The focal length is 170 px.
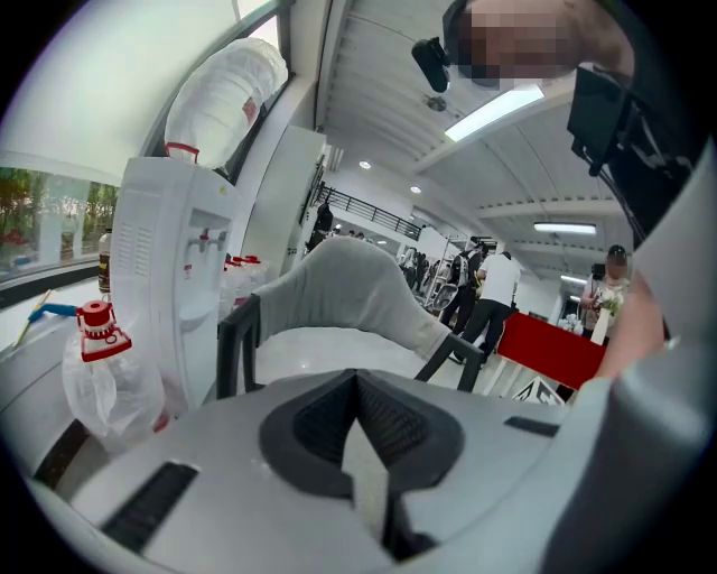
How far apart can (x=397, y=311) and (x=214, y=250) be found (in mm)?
609

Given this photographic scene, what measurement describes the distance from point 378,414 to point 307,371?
1.087 metres

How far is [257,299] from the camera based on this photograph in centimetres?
24.2

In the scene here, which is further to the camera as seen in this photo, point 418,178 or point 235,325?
point 418,178

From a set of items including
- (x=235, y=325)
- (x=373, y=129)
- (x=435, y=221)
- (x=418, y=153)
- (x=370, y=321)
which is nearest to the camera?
(x=235, y=325)

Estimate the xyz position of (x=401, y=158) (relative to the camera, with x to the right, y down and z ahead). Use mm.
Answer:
(830, -2330, 2598)

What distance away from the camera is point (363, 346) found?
61.91 inches

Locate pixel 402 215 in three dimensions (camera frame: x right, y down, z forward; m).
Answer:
(1.313, -1.994, 4.462)

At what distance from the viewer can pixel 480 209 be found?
10.518 ft

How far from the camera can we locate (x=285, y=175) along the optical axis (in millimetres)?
1320

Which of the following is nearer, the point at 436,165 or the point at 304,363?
the point at 304,363

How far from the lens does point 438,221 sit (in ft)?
13.876

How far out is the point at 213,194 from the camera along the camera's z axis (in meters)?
0.338

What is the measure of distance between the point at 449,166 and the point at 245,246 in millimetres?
3287

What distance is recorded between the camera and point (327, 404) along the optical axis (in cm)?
7.8

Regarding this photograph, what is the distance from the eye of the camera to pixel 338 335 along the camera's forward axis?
1.653 meters

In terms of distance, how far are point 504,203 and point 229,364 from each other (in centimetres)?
435.4

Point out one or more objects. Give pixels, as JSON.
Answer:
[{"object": "red panel", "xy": [549, 346]}, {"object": "white water dispenser", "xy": [169, 280]}]
